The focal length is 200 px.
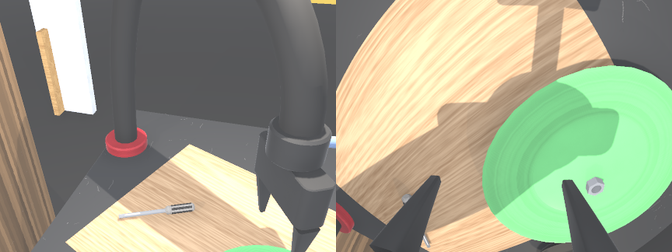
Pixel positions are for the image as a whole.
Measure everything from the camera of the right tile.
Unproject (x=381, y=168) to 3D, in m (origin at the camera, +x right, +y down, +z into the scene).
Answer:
(-0.151, 0.049, 0.208)

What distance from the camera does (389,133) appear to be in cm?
18.5

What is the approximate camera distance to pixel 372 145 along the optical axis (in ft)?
0.634

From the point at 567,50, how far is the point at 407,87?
14.2cm

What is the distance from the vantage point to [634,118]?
0.166 m

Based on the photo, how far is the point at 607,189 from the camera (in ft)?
0.693

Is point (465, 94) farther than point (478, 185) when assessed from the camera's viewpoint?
No

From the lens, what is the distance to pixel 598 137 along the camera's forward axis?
178 millimetres

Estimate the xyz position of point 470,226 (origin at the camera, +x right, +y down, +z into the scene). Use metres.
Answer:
(-0.049, 0.141, 0.252)

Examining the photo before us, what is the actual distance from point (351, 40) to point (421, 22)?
0.262 feet

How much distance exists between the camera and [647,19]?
12.7cm

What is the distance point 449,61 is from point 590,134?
14.3 cm

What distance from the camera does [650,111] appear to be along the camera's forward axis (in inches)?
6.11

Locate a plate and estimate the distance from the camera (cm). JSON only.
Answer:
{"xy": [582, 145], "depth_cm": 18.3}

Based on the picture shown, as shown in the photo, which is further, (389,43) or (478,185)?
(478,185)

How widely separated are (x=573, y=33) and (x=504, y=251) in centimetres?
32.3

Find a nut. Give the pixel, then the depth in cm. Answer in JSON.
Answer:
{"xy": [596, 189], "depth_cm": 20.4}

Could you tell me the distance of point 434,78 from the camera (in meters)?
0.160
